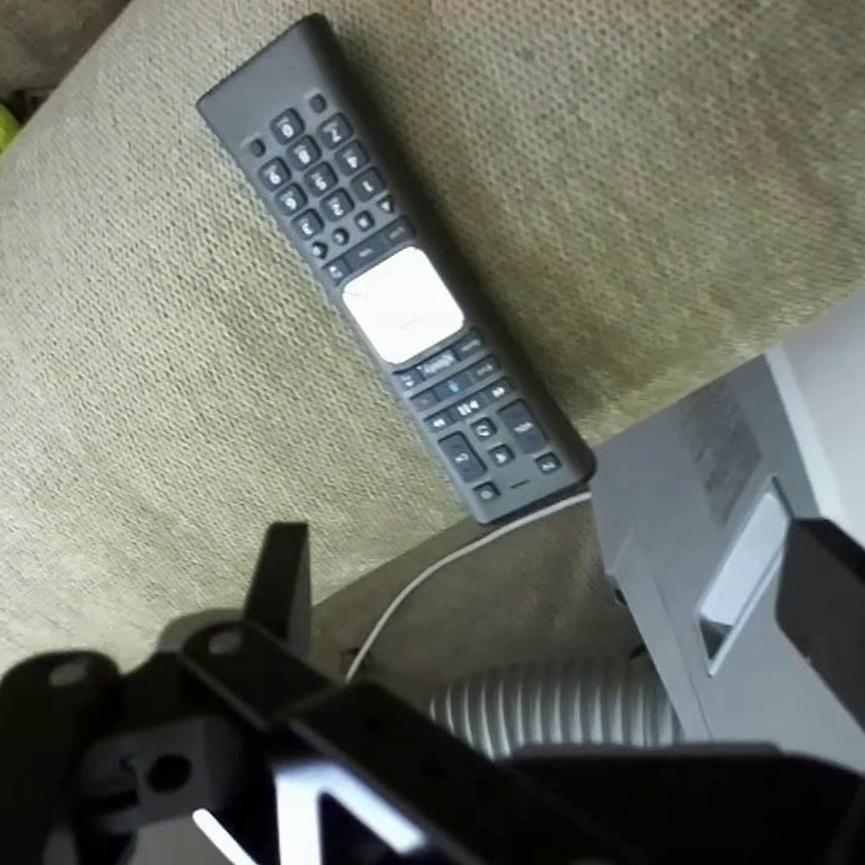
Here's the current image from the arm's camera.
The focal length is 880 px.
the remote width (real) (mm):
44
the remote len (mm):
181
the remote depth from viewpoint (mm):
281
